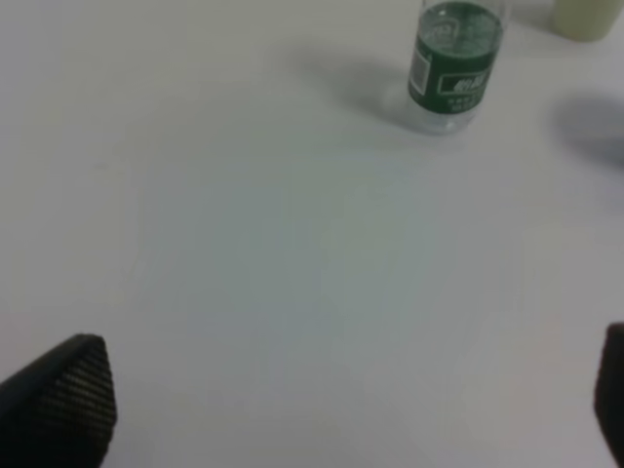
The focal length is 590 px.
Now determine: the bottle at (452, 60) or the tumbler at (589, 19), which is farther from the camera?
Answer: That would be the tumbler.
